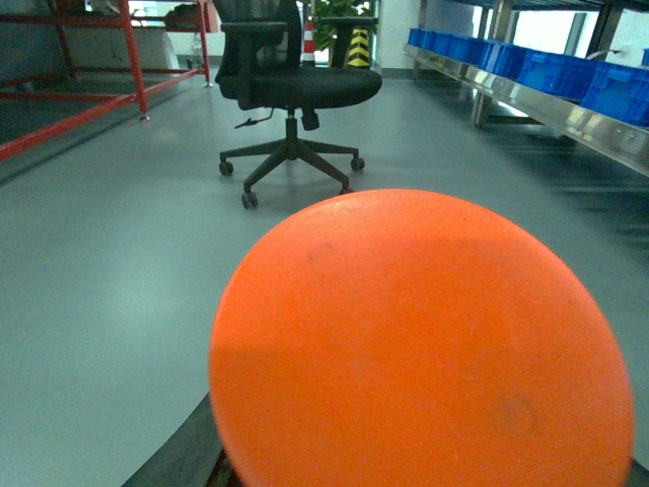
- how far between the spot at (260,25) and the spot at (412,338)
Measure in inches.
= 54.8
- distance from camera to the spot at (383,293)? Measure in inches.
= 2.9
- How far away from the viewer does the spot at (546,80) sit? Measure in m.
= 1.622
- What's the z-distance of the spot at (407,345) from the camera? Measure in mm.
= 69
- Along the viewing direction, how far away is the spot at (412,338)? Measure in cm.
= 7.0
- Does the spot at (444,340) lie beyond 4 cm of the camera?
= Yes.
